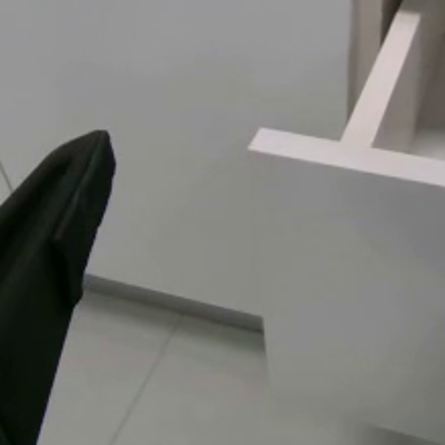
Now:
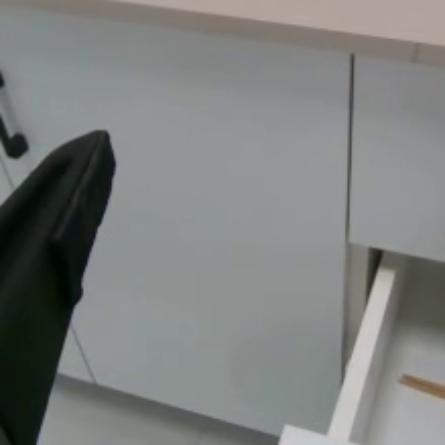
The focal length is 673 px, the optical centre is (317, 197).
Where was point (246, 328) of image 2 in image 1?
[220, 142]
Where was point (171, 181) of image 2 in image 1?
out of view
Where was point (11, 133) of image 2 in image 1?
out of view
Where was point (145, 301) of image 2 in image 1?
[89, 114]
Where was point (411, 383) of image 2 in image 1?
hidden
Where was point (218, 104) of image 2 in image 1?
out of view
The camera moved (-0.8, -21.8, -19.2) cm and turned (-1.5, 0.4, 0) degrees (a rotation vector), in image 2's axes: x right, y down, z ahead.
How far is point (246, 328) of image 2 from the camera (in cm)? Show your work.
Same point in image 1: (220, 142)
Lens distortion: small
Corrected for the turn = (220, 142) rotated by (1.5, -0.4, 0) degrees = (215, 124)
Disparity in y = 124 - 328 = -204 px
Pixels from centre = 124 - 197 = -73 px
Depth = (focal length * move down - pixels from centre * move ahead) / disparity = (673 * (-21.8) - (-73) * (-19.2)) / (-204) = (-14671.4 - 1401.6) / (-204) = -16073 / (-204) = 78.8 cm
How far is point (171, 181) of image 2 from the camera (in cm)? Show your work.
Same point in image 1: out of view, so can't triangulate
Depth by eye ~ 66.2 cm
